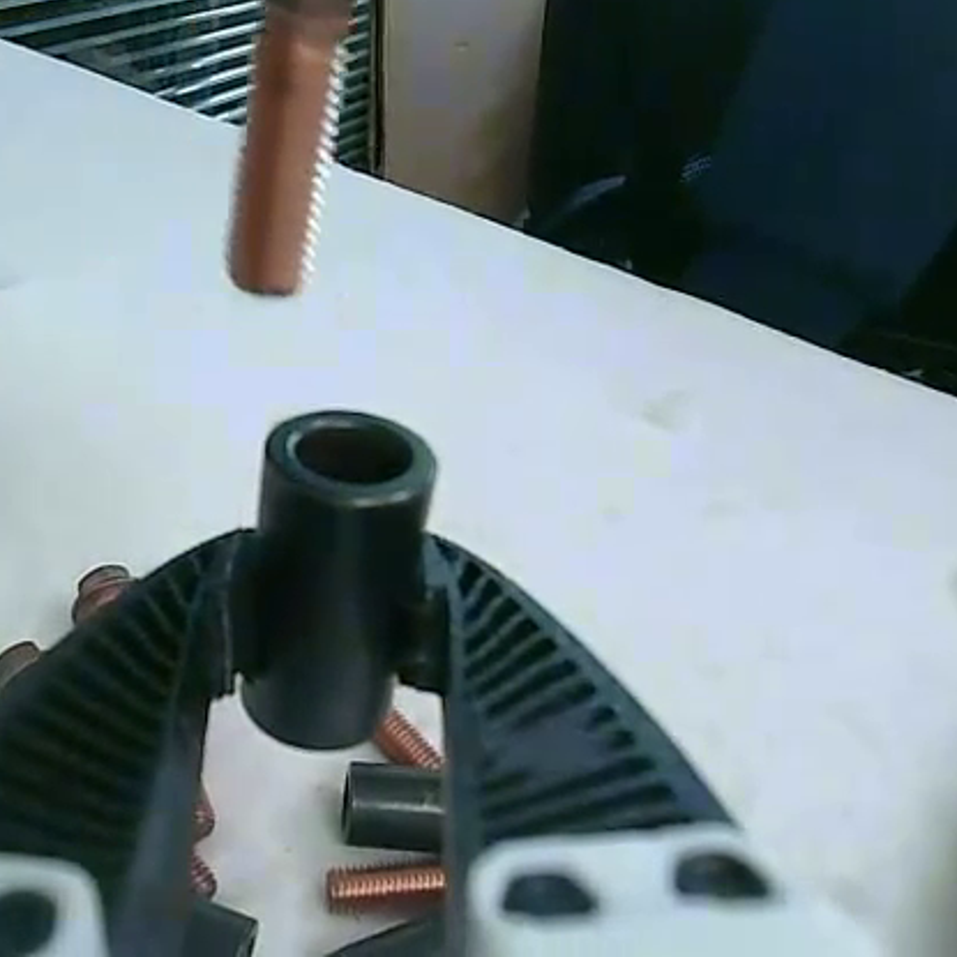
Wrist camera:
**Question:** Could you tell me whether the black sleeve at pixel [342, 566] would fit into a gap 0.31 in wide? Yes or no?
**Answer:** No.

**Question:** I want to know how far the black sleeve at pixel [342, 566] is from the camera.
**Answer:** 0.116 m.

